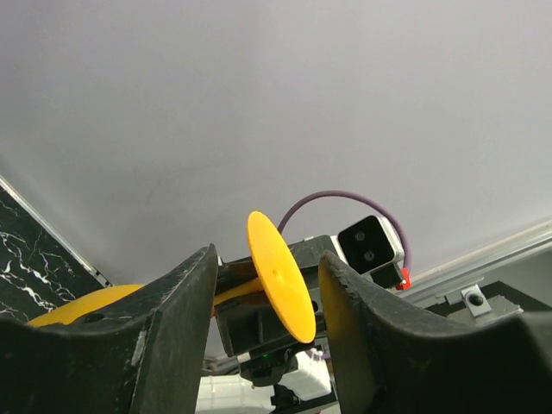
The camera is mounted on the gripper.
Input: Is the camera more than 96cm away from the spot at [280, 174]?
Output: Nope
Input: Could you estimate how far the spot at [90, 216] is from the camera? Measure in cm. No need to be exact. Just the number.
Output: 67
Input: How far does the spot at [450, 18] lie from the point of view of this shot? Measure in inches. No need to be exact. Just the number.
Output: 19
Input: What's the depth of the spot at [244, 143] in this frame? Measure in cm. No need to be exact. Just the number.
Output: 58
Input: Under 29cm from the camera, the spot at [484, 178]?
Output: Nope
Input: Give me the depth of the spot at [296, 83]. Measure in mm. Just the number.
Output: 529
